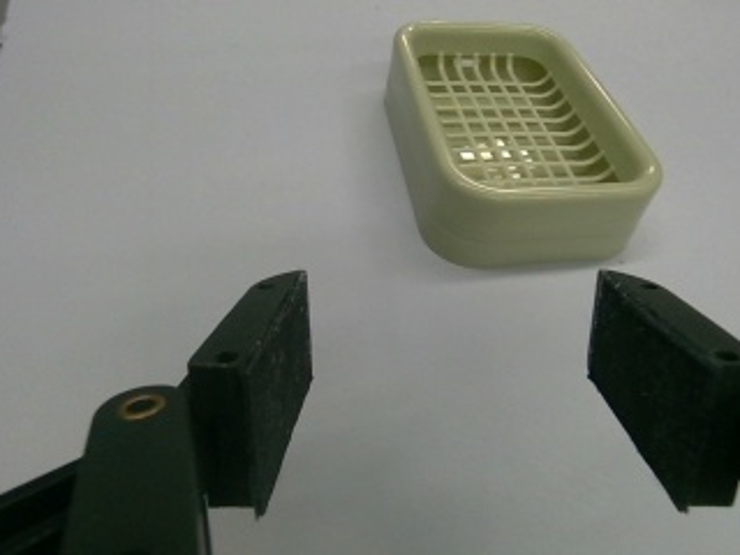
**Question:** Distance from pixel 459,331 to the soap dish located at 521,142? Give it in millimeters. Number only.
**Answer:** 91

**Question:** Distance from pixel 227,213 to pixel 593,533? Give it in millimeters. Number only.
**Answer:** 154

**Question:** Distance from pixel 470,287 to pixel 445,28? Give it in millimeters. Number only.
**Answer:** 133

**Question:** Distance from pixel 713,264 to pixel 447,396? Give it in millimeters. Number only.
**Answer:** 125

